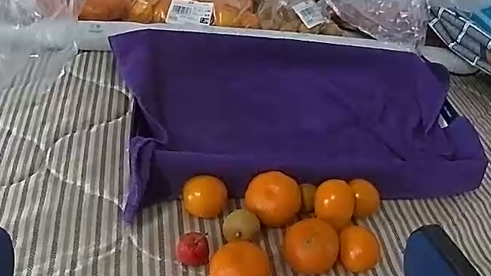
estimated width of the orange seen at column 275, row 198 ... 4.2 cm
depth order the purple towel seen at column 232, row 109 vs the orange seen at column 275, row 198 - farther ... the purple towel
